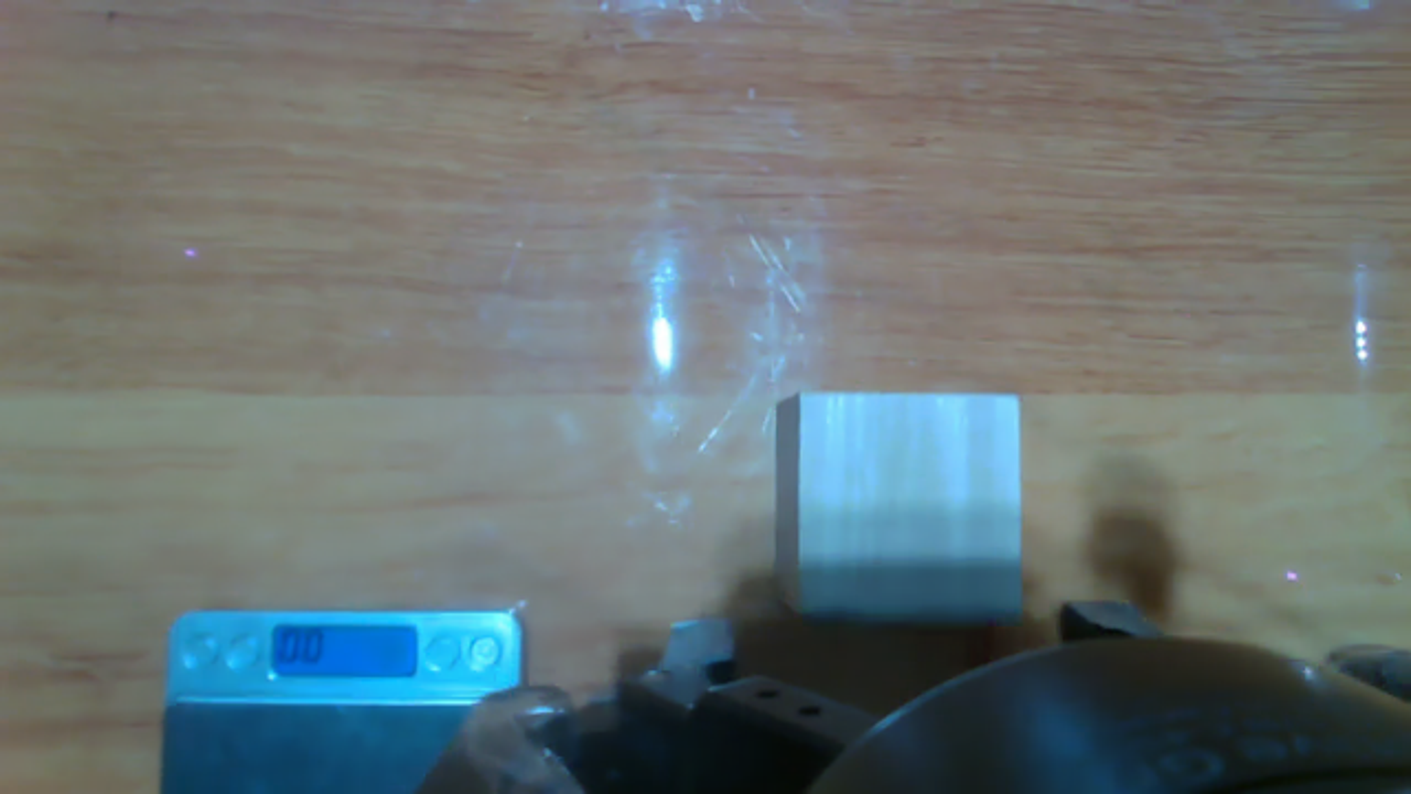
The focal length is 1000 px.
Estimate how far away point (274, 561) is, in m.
0.316
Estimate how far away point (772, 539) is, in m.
0.319
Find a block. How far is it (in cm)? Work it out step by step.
Position in the image: (898, 495)
Edge pixels: (899, 395), (899, 620)
Apparent size = 620 - 395 = 225 px
True size ≈ 5.9 cm
Depth = focal length · true size / apparent size = 1000 · 5.9 / 225 = 26.2 cm
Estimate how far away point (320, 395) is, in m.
0.319
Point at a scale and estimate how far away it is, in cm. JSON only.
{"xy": [320, 698], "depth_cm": 30.1}
